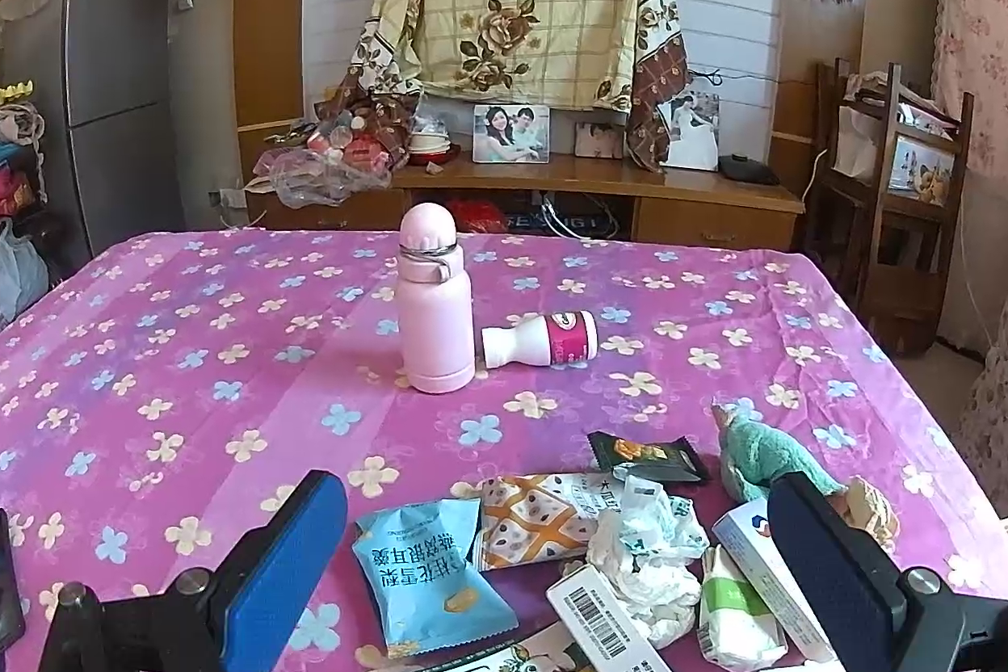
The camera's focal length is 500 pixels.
Suppose wrapping paper unrolled sideways across the frame reached the blue snack packet at x=413, y=549 first and the green soft toy second. Which edge, left or right, did it start at?
Options: right | left
left
Name the side of the green soft toy where the pink flask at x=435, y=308 isn't, right or left.
Options: left | right
right
Would the blue snack packet at x=413, y=549 take up less of the picture if it were relocated to the pink flask's position?
Options: yes | no
yes
